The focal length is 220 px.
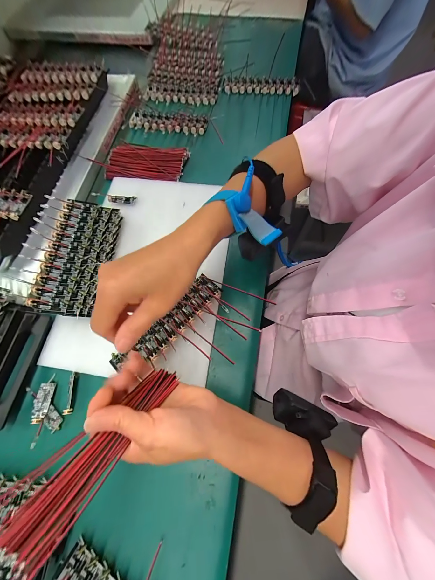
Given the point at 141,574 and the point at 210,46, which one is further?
the point at 210,46

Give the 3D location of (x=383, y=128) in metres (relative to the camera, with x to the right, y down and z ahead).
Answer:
(0.145, -0.141, 0.192)

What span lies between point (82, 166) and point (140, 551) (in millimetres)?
533

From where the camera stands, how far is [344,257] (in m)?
0.250

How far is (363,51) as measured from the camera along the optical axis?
2.319 ft

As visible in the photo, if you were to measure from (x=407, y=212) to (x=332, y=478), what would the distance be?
24.7 cm

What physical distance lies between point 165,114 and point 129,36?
345 millimetres

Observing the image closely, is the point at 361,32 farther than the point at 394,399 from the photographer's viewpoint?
Yes

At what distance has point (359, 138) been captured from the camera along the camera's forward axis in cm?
20.1

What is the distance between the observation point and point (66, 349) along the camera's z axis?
282 mm

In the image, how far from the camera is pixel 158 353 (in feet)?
0.891

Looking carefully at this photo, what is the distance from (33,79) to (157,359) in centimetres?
59.6

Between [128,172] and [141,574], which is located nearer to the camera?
[141,574]

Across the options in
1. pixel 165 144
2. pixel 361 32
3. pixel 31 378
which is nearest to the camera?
pixel 31 378

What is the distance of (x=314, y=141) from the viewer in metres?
0.230

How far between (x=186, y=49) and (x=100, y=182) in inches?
17.24

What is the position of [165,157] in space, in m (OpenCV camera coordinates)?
(-0.092, -0.234, 0.386)

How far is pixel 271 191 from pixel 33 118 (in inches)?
17.87

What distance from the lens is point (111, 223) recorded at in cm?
32.0

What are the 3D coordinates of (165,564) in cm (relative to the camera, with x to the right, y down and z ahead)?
(-5.1, 26.8, 21.4)

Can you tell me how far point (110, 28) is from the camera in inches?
23.42

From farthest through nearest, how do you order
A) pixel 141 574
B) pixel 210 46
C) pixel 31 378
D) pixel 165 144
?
1. pixel 210 46
2. pixel 165 144
3. pixel 31 378
4. pixel 141 574

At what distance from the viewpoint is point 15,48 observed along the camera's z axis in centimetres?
63.7
